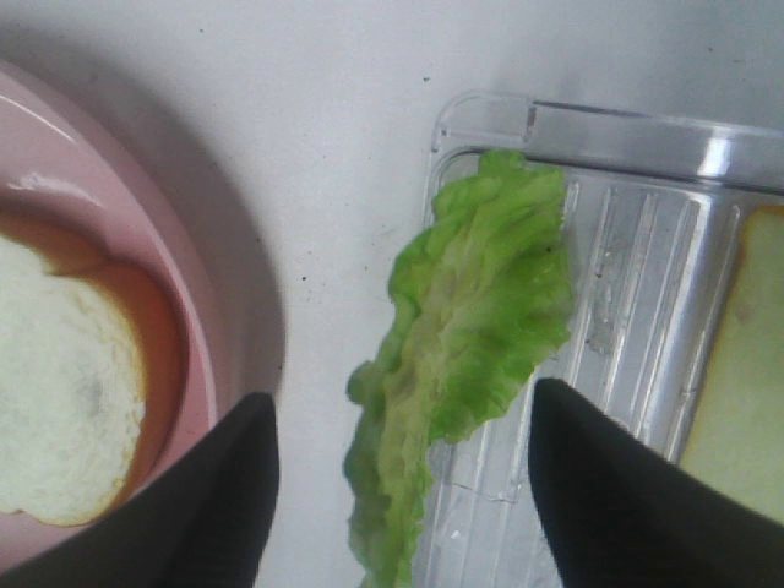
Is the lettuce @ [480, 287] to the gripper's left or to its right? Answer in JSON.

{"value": "right"}

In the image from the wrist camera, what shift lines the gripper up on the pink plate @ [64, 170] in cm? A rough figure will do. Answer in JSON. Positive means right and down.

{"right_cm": -10, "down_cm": -3}

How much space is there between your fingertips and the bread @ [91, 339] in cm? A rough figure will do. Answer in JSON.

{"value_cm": 11}

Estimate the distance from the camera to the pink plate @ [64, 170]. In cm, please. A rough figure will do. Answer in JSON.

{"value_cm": 19}

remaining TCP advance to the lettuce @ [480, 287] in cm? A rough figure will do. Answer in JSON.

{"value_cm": 6}

